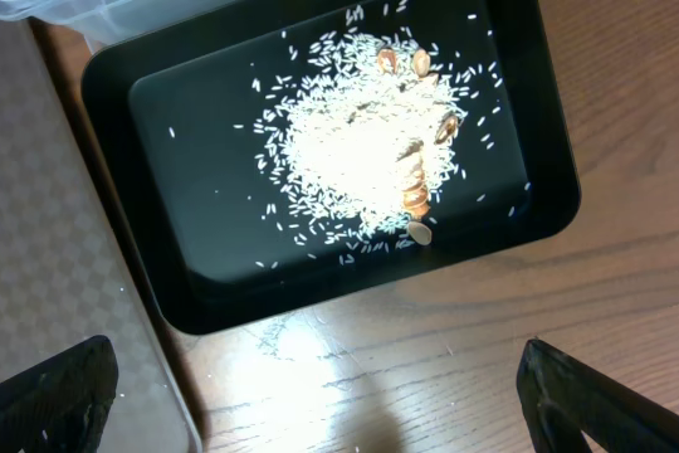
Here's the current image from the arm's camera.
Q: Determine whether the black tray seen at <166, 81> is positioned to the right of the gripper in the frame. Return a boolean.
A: False
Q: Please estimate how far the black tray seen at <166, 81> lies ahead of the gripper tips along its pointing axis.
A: 22.4 centimetres more.
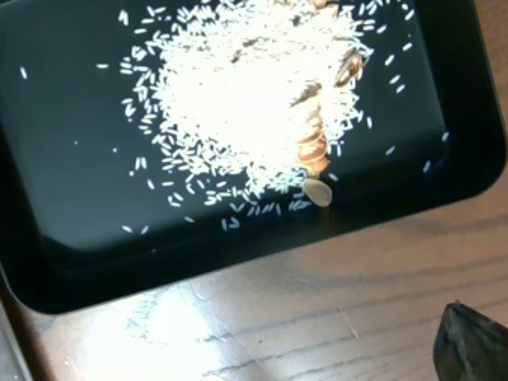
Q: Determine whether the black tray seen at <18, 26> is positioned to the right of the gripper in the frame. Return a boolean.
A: False
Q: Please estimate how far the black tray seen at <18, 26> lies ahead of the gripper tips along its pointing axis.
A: 22.3 centimetres more.
